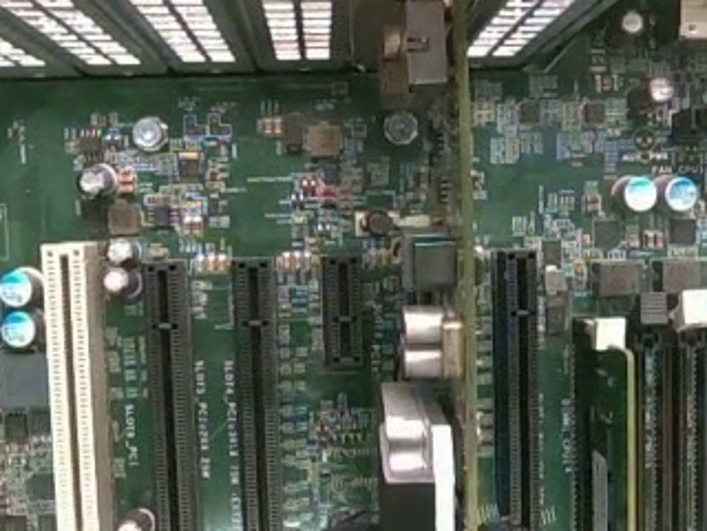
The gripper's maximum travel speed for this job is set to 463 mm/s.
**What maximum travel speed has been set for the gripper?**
The gripper's maximum travel speed is set to 463 mm/s.

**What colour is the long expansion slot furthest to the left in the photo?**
The long slot furthest to the left is cream or off-white.

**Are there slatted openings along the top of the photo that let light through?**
Yes, there are.

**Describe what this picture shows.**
It shows a view into a computer with a green circuit board, several expansion slots, small electronic components and a board standing upright across the middle.

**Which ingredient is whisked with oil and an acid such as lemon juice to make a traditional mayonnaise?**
Egg yolk is whisked with oil and an acid to make traditional mayonnaise.

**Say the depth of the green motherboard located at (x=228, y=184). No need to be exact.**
207 millimetres.

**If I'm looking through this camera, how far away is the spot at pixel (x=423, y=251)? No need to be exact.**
150 millimetres.

